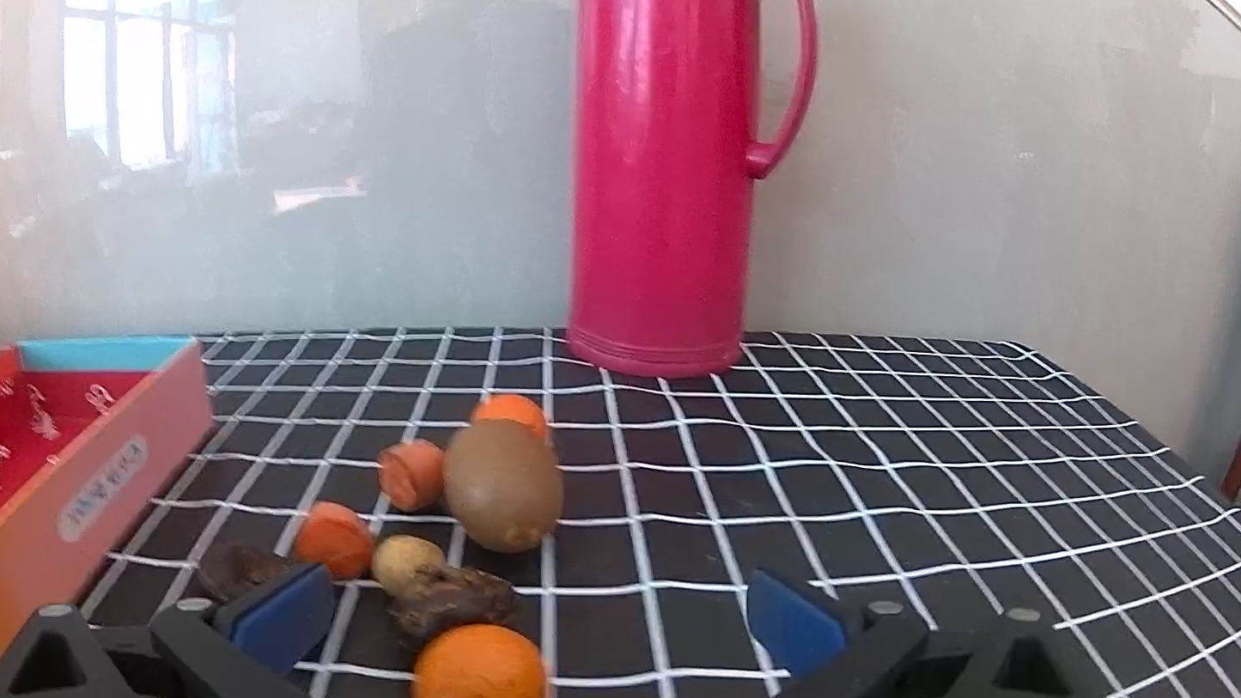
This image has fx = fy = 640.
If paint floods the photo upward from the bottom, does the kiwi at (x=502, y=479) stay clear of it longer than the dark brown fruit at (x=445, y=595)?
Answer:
Yes.
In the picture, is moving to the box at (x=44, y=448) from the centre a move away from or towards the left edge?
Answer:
Towards.
